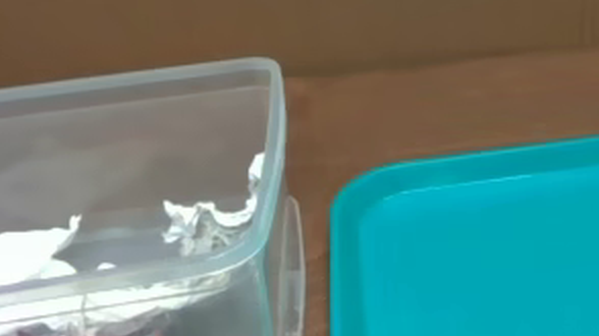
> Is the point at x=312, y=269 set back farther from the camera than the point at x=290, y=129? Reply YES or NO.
NO
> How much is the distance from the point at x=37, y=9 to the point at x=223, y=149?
30 cm
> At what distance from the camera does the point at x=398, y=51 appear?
61 cm
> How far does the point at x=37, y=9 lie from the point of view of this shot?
62 cm
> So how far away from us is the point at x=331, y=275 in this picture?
35 cm
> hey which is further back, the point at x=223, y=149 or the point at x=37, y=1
the point at x=37, y=1
